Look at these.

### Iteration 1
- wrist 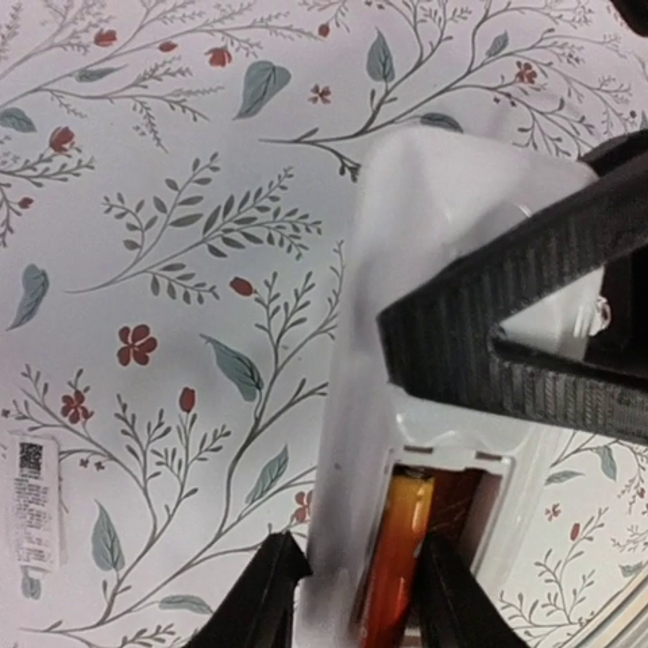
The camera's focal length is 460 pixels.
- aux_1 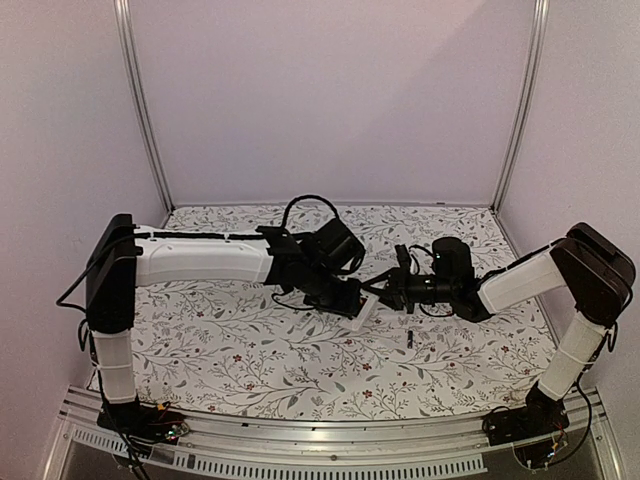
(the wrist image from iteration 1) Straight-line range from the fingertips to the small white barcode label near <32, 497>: 14.2 cm.
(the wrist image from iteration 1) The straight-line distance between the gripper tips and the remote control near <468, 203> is 7.6 cm.

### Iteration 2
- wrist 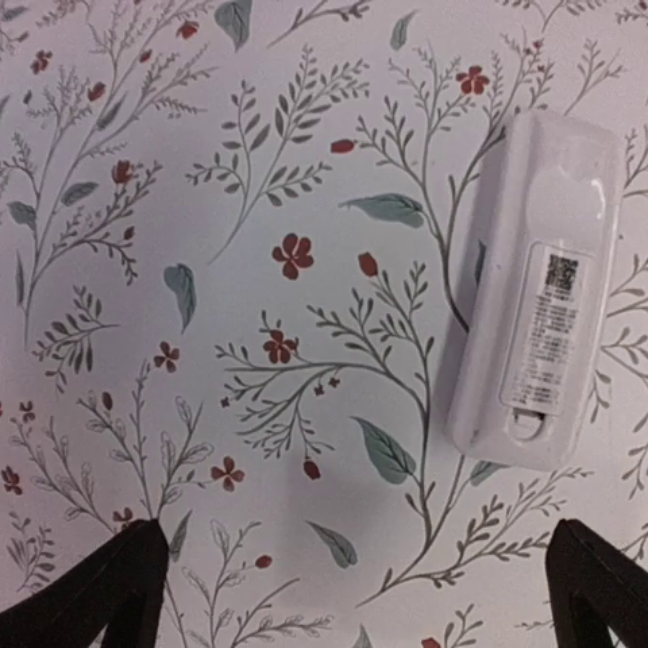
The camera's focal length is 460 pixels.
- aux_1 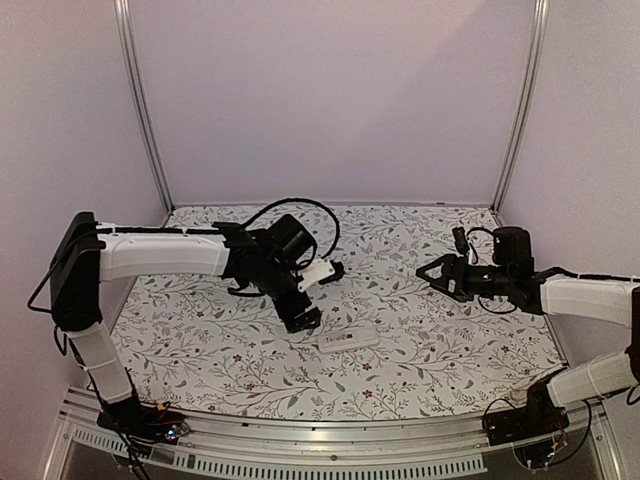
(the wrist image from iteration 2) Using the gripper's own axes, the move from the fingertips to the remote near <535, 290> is 5.9 cm to the right, 3.4 cm up and 7.4 cm forward.
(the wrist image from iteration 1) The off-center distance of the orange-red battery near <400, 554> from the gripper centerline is 0.9 cm to the right.
